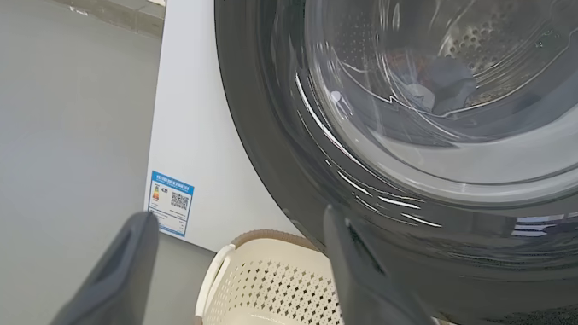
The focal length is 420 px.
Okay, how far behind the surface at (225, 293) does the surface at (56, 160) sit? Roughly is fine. 18 cm
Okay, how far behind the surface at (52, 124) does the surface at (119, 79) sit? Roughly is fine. 20 cm
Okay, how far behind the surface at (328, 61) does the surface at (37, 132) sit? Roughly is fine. 31 cm
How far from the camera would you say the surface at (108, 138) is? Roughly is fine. 81 cm
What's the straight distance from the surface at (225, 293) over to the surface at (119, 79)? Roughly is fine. 69 cm
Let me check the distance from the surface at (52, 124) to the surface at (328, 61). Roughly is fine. 62 cm
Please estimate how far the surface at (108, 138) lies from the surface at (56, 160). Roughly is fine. 11 cm
